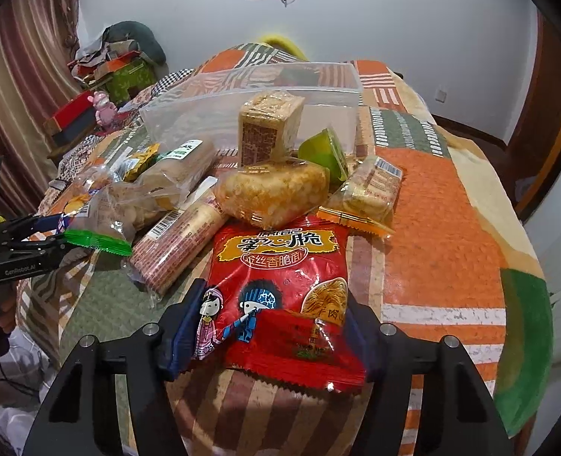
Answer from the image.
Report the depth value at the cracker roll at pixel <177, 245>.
Around 143 mm
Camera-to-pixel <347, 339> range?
Around 82 mm
